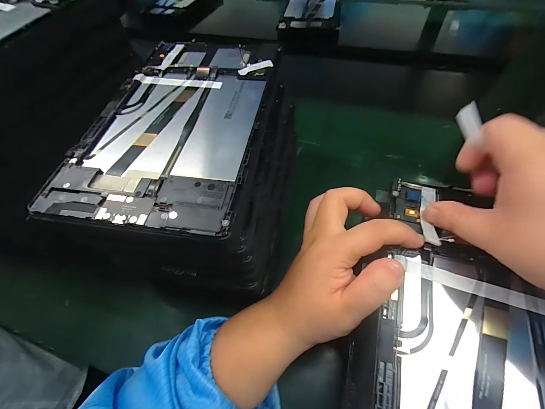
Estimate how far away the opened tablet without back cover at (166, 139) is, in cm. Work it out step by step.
Endpoints: (30, 215), (274, 57)
True size ≈ 26.3 cm
Apparent size = √((274 − 30)² + (215 − 57)²) = 291 px
Focal length ≈ 260 px
Depth = focal length × true size / apparent size = 260 × 26.3 / 291 = 23.5 cm
